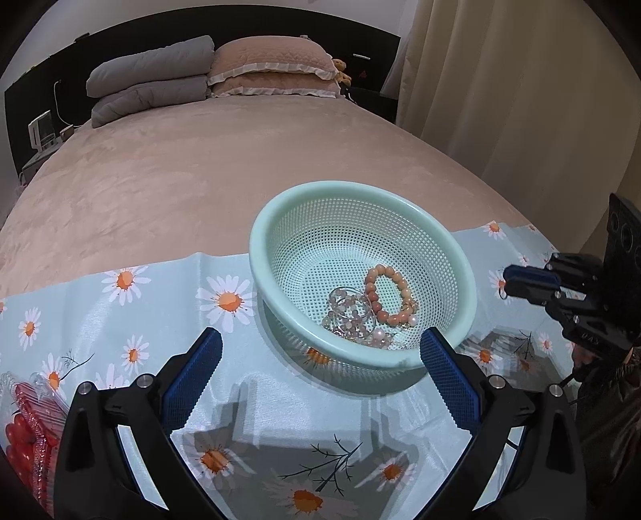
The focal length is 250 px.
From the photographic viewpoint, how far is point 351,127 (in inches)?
27.11

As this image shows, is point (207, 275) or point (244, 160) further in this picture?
point (244, 160)

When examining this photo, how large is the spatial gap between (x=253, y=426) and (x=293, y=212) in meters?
0.20

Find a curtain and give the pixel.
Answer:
(521, 100)

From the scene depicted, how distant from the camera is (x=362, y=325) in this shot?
232 mm

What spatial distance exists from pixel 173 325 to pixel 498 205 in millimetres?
757

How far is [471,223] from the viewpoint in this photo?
0.41m

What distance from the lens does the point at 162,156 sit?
41.5 cm

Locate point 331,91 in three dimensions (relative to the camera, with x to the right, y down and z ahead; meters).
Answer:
(0.062, -0.885, 1.076)

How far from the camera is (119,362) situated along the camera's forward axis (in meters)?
0.15

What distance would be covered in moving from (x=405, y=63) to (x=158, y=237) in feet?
5.72

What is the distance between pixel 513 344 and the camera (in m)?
0.24

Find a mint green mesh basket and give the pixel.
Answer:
[281,224]

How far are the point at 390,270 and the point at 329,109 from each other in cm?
84.9

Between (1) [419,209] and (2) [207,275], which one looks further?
(1) [419,209]

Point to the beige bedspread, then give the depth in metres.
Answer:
[200, 168], 0.387 metres

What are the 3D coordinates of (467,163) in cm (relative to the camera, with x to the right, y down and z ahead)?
(82.0, -54.0, 112.4)

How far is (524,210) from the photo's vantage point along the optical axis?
0.87m

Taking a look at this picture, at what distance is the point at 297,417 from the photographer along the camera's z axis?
16.7cm

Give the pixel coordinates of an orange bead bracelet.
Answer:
(387, 296)

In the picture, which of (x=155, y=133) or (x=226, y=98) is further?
(x=226, y=98)

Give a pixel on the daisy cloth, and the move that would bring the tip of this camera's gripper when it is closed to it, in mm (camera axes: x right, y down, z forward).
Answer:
(281, 420), offset (-30, 90, 32)
